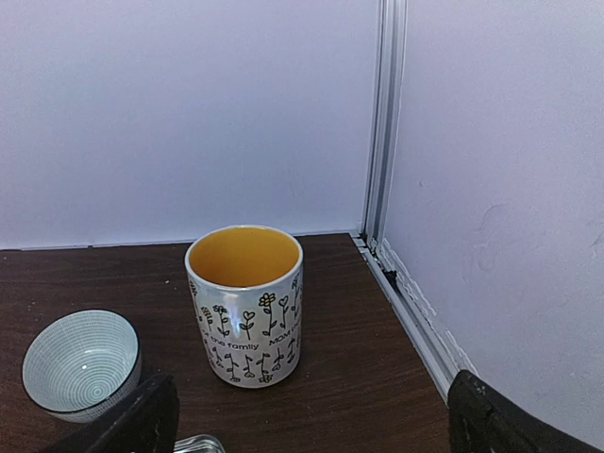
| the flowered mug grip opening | 7.8 cm |
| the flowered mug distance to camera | 27.4 cm |
